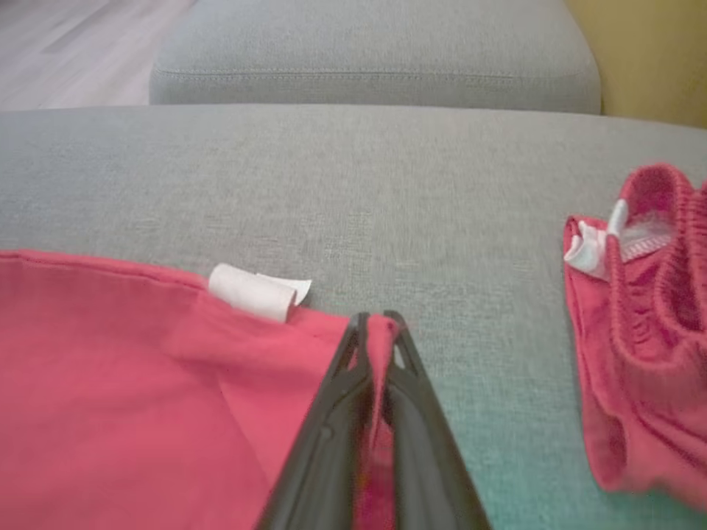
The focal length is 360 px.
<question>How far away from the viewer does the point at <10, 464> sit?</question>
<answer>0.121 m.</answer>
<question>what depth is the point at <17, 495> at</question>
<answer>0.114 m.</answer>
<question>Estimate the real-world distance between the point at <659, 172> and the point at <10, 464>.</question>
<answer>0.269 m.</answer>
